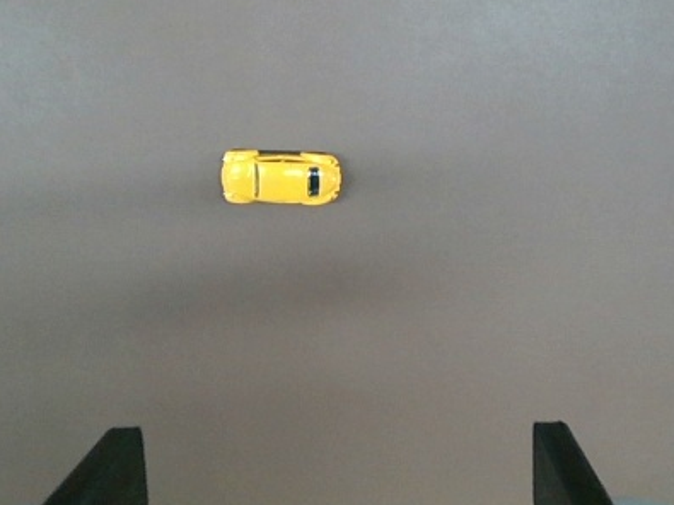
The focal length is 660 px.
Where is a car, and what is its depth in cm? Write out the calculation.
Location: (306, 178)
Opposite edges: (222, 175), (340, 178)
Size in pixels = √((340 − 222)² + (178 − 175)²) = 118 px
True size ≈ 10.3 cm
Depth = focal length × true size / size in pixels = 660 × 10.3 / 118 = 57.6 cm
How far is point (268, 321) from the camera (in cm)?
63.1
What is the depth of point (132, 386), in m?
0.649
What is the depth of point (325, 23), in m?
0.582
